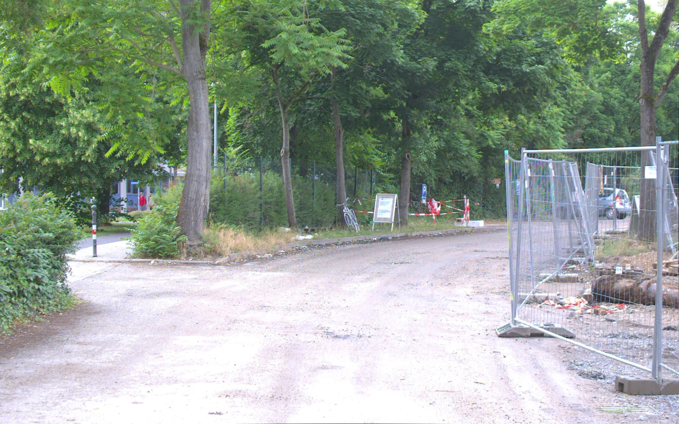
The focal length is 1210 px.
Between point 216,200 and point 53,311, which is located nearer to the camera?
point 53,311

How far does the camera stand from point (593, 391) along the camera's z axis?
31.3 ft

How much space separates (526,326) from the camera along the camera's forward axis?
12975 millimetres

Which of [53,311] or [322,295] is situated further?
[322,295]

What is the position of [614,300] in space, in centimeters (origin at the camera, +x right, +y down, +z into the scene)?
(378, 126, 1650)

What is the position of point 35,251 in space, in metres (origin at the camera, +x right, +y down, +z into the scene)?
(-3.51, 0.50, 14.09)

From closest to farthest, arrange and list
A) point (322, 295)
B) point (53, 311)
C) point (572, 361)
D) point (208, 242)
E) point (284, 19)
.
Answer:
1. point (572, 361)
2. point (53, 311)
3. point (322, 295)
4. point (208, 242)
5. point (284, 19)

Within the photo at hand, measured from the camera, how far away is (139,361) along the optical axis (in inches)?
419

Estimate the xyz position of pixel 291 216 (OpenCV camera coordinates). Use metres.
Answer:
(-1.19, 0.23, 31.78)

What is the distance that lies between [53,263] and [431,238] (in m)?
18.5

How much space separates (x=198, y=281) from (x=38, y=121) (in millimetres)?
20897

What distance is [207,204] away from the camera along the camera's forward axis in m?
24.0

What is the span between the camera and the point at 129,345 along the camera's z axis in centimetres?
1163

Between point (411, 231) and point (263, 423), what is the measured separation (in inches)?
1046

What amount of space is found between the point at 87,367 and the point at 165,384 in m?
1.11

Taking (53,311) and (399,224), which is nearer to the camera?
(53,311)

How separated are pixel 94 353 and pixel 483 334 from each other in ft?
14.0

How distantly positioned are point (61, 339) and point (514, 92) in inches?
1078

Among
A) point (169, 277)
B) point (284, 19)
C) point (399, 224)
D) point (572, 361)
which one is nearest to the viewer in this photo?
point (572, 361)

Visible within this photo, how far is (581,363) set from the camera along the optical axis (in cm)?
1115

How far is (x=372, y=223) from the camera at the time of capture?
3765 cm

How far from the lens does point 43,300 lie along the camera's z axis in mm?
14051

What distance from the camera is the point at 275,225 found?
29.2 meters
